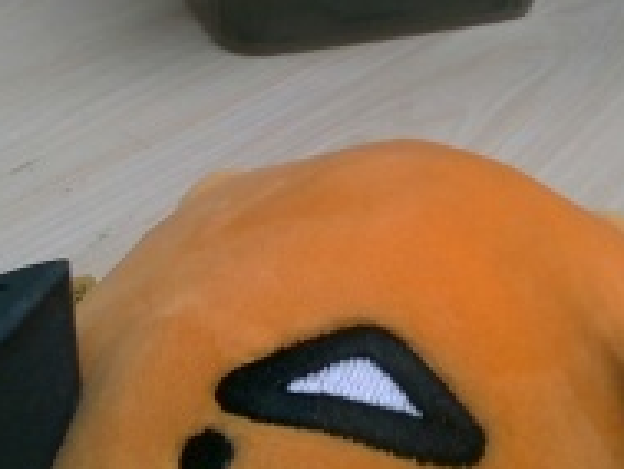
Relative to the camera, the surface at <272, 41> sits at a depth of 0.368 metres.
Of the two, the surface at <113, 77> and the surface at <427, 450>, the farther is the surface at <113, 77>.
distance from the surface at <57, 127> to the surface at <407, 123> is roughly 0.156 metres
The surface at <137, 361> appears at a camera distance of 0.088 metres.
Of the surface at <120, 206> and the surface at <407, 123>, the one nearer the lens is the surface at <120, 206>.
Relative to the camera, the surface at <57, 127> sits at a depth of 0.315 metres.
